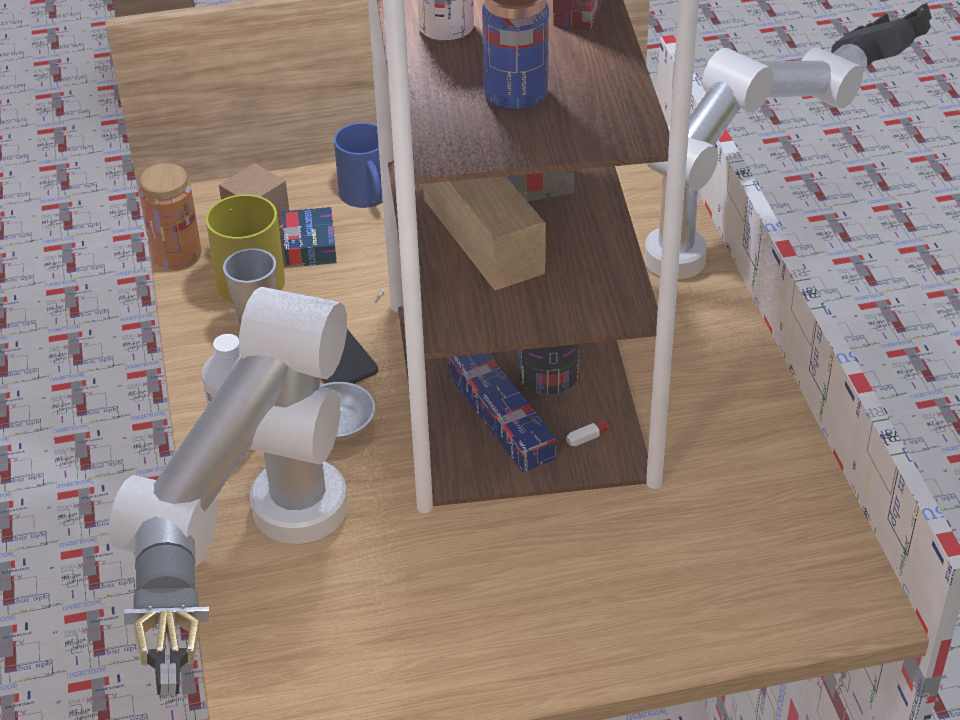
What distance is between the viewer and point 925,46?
4.33 meters

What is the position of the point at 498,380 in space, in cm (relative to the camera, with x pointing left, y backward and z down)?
(-2.2, -209.7, 2.5)

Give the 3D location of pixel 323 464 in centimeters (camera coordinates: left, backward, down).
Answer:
(18.3, -201.3, 12.2)

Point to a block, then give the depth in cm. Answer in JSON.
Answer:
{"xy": [492, 227], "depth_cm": 188.0}

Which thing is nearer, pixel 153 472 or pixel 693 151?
pixel 693 151

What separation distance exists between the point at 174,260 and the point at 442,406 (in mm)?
455

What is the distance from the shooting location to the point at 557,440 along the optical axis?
81.57 inches

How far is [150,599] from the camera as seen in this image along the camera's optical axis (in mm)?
1797

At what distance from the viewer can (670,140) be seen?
1688mm

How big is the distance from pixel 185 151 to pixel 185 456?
840 millimetres

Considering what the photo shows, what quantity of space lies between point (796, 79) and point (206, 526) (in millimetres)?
967

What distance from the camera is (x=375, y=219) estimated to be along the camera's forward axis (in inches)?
94.63

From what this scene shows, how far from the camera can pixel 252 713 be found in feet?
5.91

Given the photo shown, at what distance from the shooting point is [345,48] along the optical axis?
2533 millimetres

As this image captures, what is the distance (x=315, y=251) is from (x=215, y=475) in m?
0.52

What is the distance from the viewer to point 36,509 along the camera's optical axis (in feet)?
10.62

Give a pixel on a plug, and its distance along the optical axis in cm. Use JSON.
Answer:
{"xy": [587, 433], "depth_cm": 206.0}

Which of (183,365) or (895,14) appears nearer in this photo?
(183,365)

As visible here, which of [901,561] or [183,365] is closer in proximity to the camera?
[901,561]
